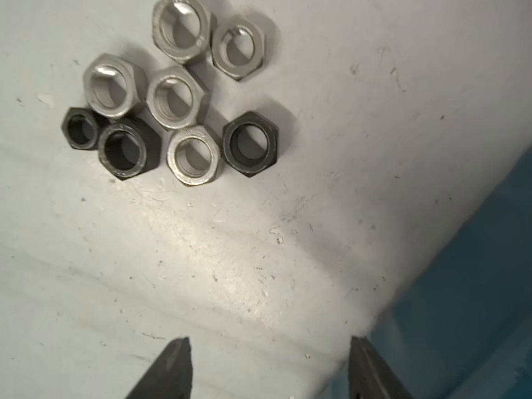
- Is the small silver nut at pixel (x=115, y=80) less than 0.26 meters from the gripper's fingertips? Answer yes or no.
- yes
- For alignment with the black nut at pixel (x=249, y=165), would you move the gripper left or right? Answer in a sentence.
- That's left.
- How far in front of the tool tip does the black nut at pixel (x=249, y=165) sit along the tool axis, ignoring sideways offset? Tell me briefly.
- Approx. 0.053 meters.
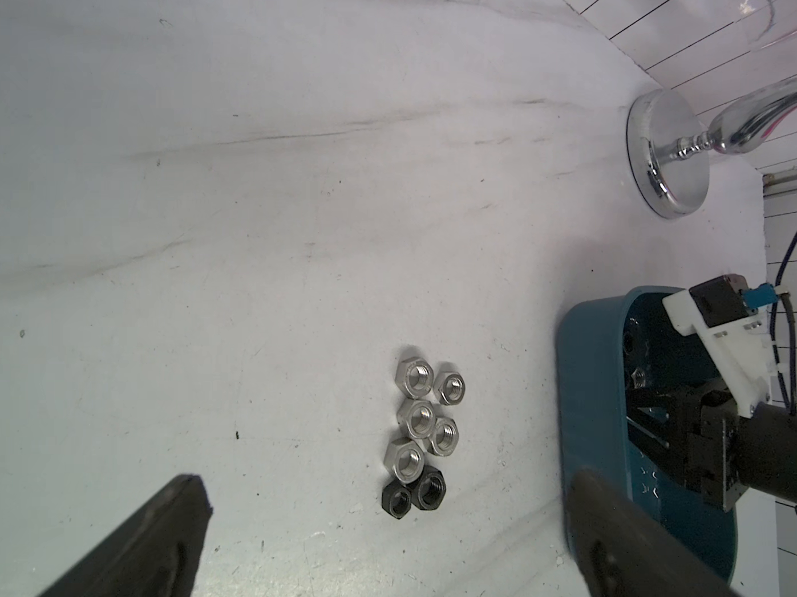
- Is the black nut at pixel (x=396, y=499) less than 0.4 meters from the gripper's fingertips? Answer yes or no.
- yes
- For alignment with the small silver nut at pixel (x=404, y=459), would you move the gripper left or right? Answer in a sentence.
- That's right.
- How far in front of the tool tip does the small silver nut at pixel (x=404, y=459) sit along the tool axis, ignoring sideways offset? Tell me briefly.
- Approx. 0.118 meters.
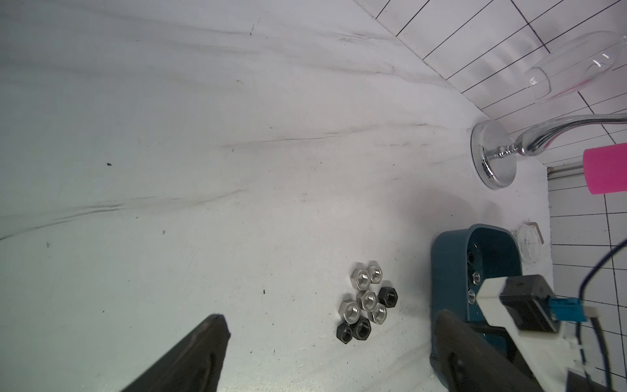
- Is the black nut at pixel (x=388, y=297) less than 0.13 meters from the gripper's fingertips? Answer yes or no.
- no
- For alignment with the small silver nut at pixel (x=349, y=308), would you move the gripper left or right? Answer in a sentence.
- That's right.
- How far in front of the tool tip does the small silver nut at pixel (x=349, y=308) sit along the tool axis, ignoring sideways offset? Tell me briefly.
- Approx. 0.129 meters.
